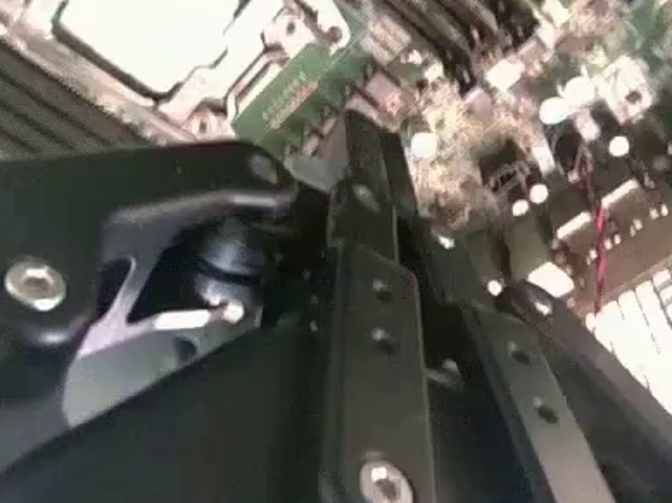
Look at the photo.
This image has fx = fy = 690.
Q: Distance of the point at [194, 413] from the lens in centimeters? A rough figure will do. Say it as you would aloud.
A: seven centimetres
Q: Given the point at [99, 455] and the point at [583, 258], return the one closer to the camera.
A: the point at [99, 455]
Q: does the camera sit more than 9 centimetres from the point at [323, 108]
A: yes
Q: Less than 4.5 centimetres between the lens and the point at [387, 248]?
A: no
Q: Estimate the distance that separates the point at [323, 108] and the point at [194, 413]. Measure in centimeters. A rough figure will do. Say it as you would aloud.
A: sixteen centimetres
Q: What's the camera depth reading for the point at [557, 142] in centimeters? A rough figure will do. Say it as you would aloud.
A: twenty-three centimetres
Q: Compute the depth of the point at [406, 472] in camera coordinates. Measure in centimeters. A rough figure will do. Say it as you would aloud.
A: seven centimetres
